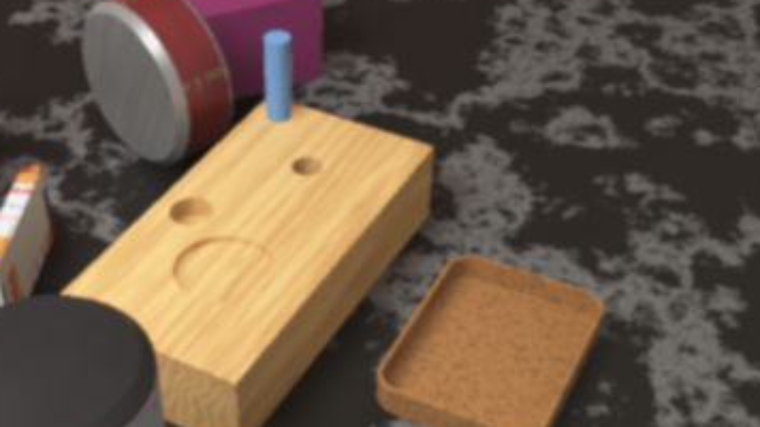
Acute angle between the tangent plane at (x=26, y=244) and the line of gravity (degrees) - 0 degrees
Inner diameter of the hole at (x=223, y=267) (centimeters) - 4 cm
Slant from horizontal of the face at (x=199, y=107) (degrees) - 85 degrees
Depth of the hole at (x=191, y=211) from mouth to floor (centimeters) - 1 cm
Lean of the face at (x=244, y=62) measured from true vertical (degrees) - 0 degrees
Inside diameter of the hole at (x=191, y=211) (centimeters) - 2 cm
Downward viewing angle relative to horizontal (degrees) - 38 degrees
